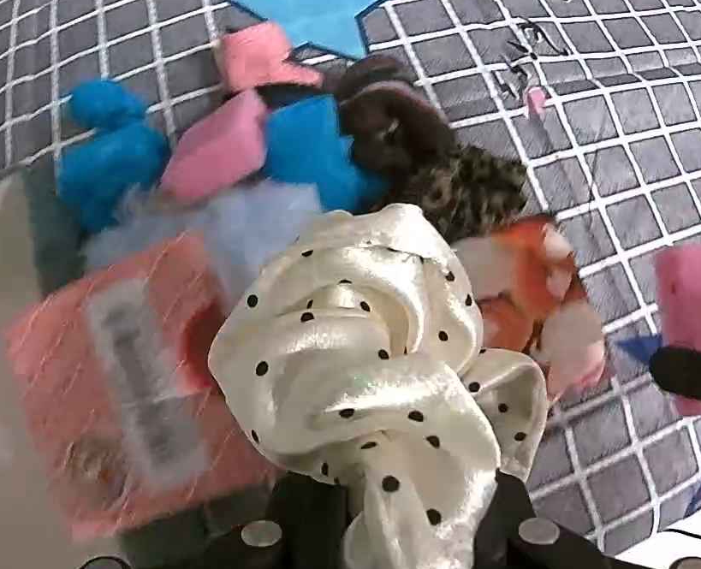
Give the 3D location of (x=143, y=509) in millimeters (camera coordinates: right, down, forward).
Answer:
(-62, 65, 136)

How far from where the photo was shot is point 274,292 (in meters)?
0.098

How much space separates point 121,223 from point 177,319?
0.132m

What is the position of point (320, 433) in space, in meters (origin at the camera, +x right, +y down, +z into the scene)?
(-0.005, 0.023, 0.080)

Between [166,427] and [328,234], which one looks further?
[166,427]

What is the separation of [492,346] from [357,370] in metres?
0.163

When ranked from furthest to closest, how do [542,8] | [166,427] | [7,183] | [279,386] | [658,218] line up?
[542,8] > [658,218] > [7,183] > [166,427] > [279,386]

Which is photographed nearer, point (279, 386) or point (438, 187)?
point (279, 386)

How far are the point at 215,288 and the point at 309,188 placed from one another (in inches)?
4.17

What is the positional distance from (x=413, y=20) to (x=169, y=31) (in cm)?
18.1

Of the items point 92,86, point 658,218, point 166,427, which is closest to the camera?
point 166,427

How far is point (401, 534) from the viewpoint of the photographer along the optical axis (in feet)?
0.220

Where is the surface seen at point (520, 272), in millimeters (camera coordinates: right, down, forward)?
(81, -6, 241)

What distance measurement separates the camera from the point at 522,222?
0.249 meters

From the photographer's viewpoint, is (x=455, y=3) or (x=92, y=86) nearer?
(x=92, y=86)

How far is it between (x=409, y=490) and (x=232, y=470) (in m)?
0.085

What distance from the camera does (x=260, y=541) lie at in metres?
0.075

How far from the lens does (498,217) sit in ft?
0.779

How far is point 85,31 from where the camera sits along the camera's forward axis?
346 mm

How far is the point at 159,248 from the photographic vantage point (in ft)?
0.506

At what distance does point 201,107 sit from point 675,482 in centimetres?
39.6

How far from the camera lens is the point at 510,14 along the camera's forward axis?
0.353 meters

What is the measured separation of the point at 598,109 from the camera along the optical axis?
333 millimetres
